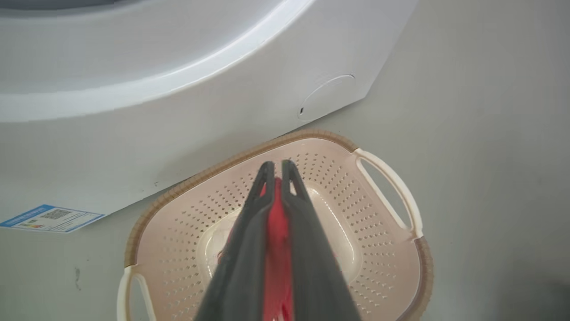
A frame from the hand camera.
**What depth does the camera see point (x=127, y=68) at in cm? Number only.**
20.1

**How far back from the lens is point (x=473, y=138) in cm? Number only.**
44.3

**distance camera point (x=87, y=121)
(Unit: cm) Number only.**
20.9

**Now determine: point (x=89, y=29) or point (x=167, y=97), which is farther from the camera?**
point (x=167, y=97)

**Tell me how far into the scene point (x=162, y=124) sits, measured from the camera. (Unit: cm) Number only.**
25.7

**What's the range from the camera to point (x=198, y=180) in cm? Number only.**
27.4

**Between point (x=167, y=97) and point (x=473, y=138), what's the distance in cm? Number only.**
55.5

